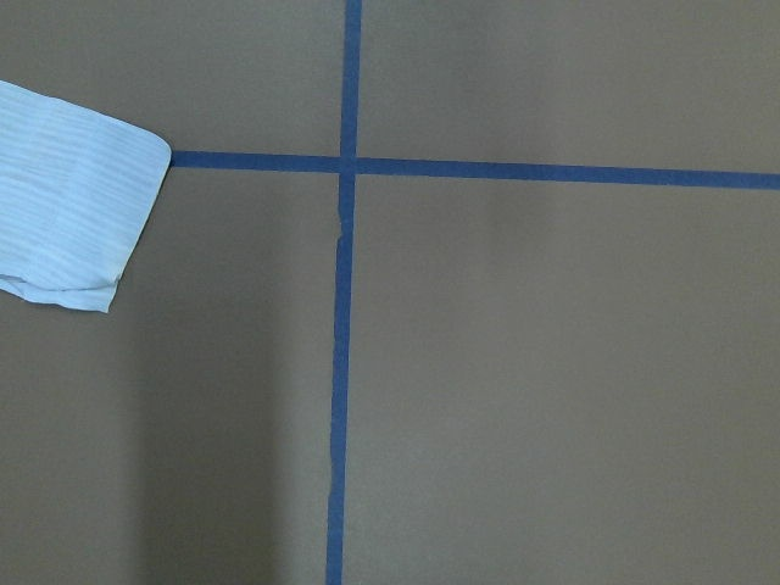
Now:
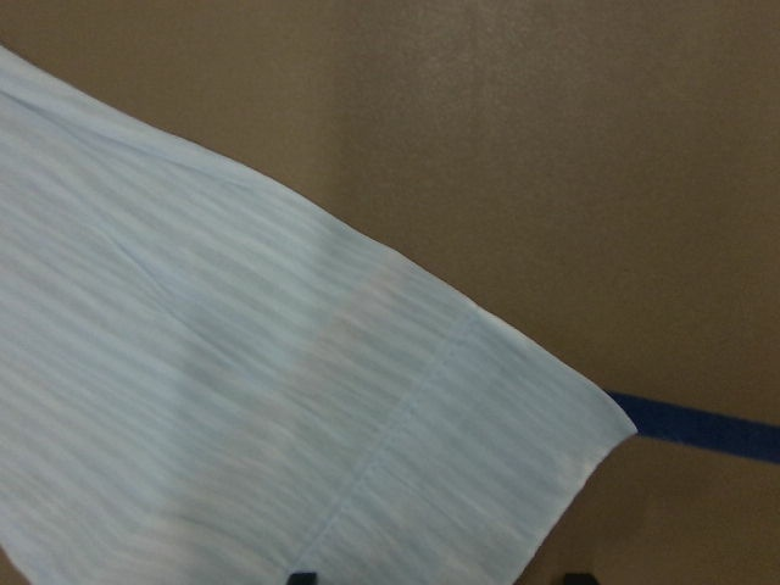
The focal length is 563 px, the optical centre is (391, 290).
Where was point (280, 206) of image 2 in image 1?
[10, 92]
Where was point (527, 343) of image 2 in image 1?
[130, 130]
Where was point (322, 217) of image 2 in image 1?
[30, 93]
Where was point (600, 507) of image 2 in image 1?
[176, 195]
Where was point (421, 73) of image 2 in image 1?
[61, 23]
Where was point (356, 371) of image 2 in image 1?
[58, 156]
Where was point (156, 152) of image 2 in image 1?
out of view
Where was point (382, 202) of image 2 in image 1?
[55, 82]
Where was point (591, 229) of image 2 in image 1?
[149, 76]
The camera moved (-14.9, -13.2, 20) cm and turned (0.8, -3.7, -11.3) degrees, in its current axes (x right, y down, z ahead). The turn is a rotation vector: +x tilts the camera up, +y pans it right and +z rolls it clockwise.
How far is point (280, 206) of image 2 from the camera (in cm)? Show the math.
Same point in image 1: (10, 92)
Lens distortion: small
Corrected for the turn = (10, 92) rotated by (-0.8, 3.7, 11.3) degrees = (105, 44)
Disparity in x = 105 − 280 = -175 px
Pixels from centre = 105 − 391 = -286 px
Depth = (focal length × move right − pixels from centre × move ahead) ÷ disparity = (563 × (-14.9) − (-286) × 20) ÷ (-175) = (-8388.7 − (-5720)) ÷ (-175) = -2668.7 ÷ (-175) = 15.2 cm
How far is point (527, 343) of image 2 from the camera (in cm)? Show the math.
Same point in image 1: (130, 130)
Lens distortion: small
Corrected for the turn = (130, 130) rotated by (-0.8, 3.7, 11.3) degrees = (208, 99)
Disparity in x = 208 − 527 = -319 px
Pixels from centre = 208 − 391 = -183 px
Depth = (focal length × move right − pixels from centre × move ahead) ÷ disparity = (563 × (-14.9) − (-183) × 20) ÷ (-319) = (-8388.7 − (-3660)) ÷ (-319) = -4728.7 ÷ (-319) = 14.8 cm
